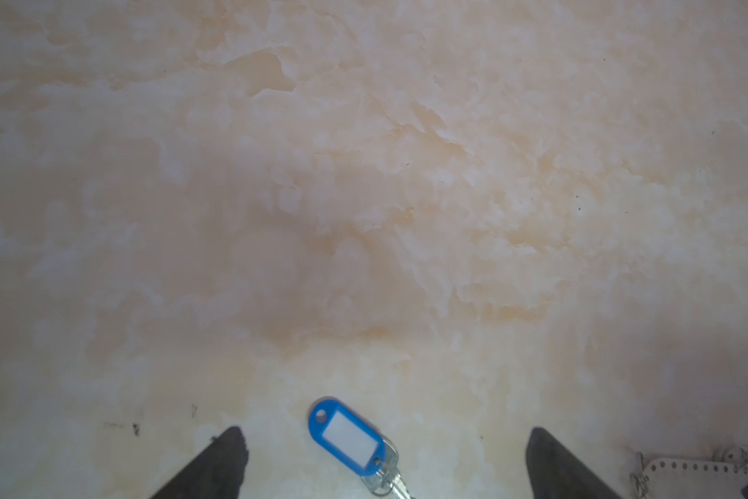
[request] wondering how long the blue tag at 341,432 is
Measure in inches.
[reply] 1.9 inches
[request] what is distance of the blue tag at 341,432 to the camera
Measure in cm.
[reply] 17.0 centimeters
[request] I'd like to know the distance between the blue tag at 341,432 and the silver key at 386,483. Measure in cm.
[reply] 3.9 centimeters
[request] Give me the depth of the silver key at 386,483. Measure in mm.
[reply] 175 millimeters
